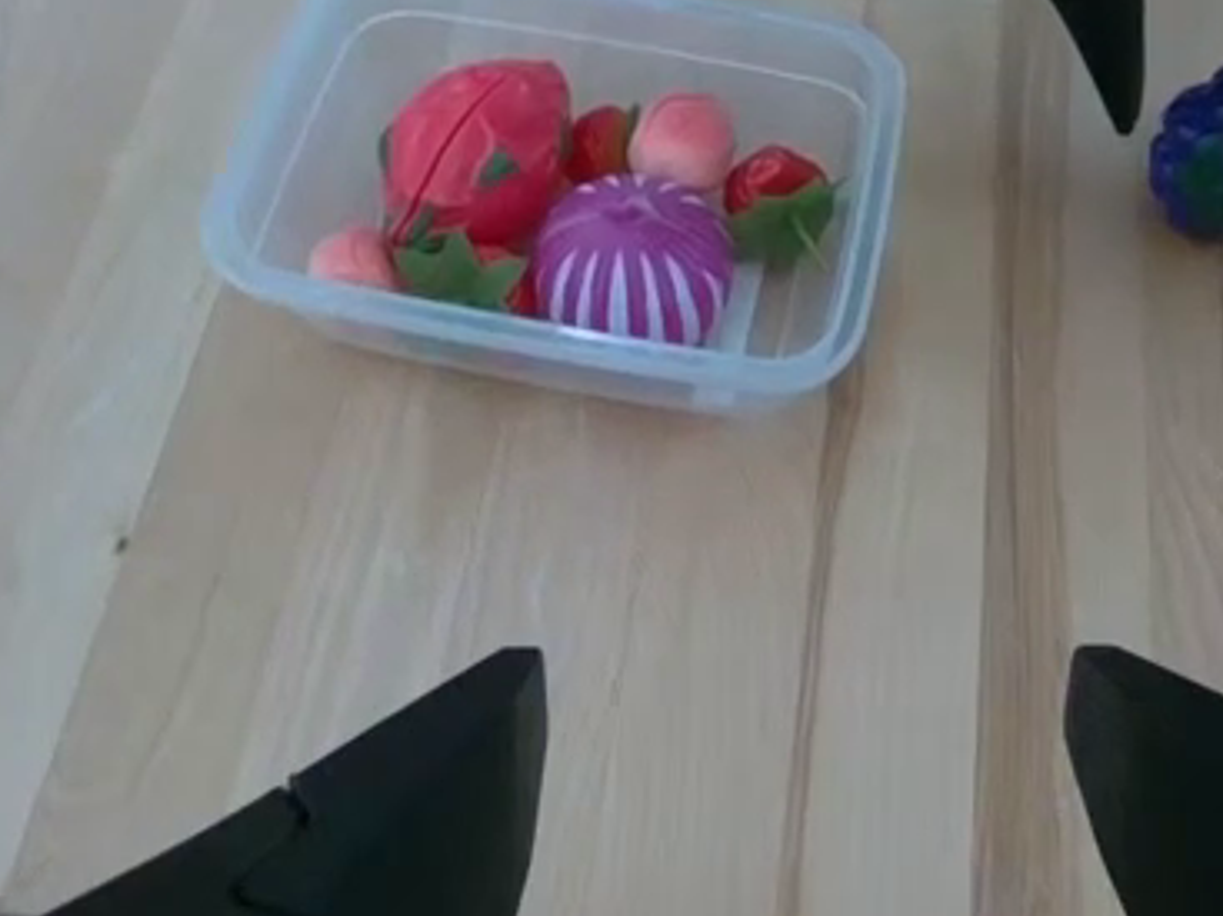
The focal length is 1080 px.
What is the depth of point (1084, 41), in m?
0.313
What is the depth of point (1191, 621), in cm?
29.4
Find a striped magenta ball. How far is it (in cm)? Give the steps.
Position in the image: (634, 251)
Edges: (537, 237), (730, 275)
Apparent size = sqrt((730 - 537)^2 + (275 - 237)^2) = 197 px
Actual size ≈ 5.3 cm
Distance = focal length * actual size / apparent size = 1080 * 5.3 / 197 = 29.1 cm
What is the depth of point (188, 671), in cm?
28.2
